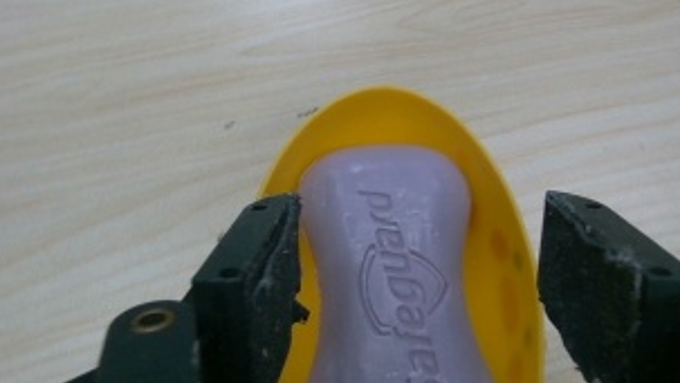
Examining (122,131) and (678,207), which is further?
(122,131)

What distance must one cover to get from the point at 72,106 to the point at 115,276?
8.1 centimetres

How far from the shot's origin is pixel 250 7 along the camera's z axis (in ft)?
0.775

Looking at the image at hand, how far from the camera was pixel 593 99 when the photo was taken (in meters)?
0.207

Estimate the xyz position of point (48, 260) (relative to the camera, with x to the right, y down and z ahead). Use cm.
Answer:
(-10.8, 2.6, 19.1)

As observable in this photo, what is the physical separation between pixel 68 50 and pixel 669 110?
271 millimetres

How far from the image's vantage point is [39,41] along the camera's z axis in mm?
233

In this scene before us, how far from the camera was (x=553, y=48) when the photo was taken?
8.63 inches

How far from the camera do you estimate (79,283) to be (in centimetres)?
18.7

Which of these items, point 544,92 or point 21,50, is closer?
point 544,92

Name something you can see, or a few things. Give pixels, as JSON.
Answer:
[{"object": "purple soap", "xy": [400, 294]}, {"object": "yellow dish", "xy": [512, 260]}]

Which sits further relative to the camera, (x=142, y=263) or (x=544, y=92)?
(x=544, y=92)

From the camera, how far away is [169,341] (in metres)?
0.064

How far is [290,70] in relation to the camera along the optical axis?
22.0cm

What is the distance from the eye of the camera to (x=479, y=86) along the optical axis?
0.212 metres

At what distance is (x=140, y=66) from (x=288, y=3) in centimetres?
7.4

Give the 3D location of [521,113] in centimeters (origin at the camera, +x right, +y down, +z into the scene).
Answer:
(7.9, -3.4, 20.6)

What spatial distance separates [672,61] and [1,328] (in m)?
0.296
